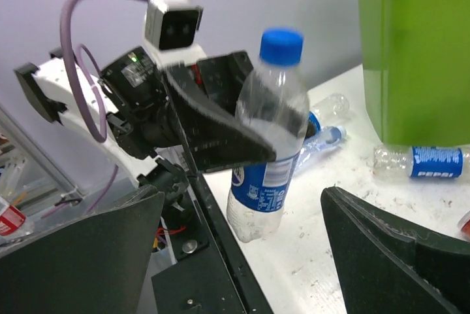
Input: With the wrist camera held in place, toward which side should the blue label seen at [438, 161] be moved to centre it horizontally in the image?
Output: left
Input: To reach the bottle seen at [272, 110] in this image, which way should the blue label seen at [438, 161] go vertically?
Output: up
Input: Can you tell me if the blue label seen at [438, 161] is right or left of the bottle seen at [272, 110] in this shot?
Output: right
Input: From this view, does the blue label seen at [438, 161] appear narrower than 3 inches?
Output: yes
